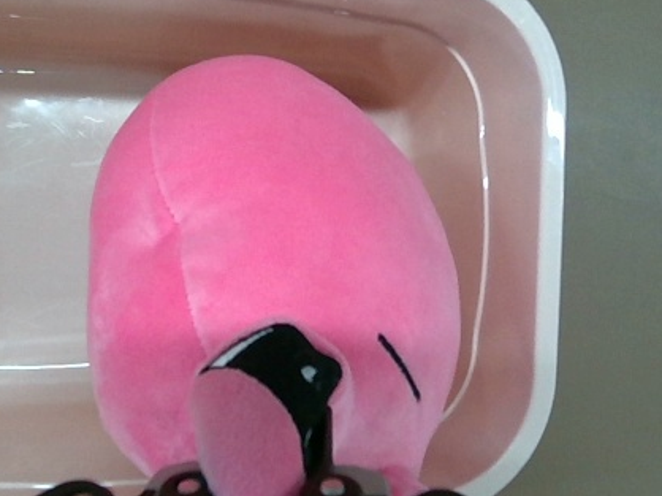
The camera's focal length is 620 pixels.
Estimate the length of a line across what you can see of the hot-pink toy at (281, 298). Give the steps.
True span ≈ 12.9 cm
Opposite edges: (104, 421), (428, 197)
Span in the image = √((428 − 104)² + (421 − 197)²) = 394 px
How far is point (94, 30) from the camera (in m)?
0.307
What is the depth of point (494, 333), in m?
0.288
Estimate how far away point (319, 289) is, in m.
0.178
